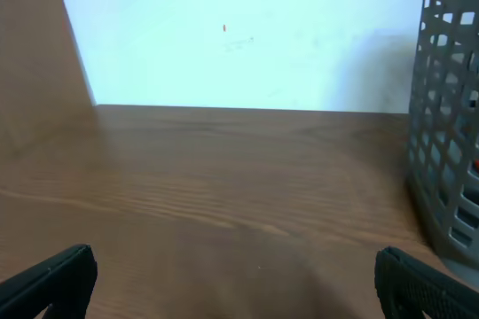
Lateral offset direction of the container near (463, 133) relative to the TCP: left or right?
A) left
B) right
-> B
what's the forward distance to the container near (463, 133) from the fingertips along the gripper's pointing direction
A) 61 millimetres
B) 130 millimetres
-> B
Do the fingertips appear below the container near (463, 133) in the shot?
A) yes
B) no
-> A
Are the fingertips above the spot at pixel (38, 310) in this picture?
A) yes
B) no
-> A
